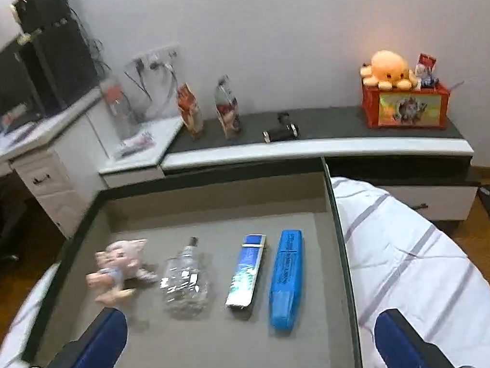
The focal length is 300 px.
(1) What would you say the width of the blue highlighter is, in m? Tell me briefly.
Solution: That'd be about 0.026 m.
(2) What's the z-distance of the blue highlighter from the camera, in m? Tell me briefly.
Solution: Its depth is about 0.258 m.
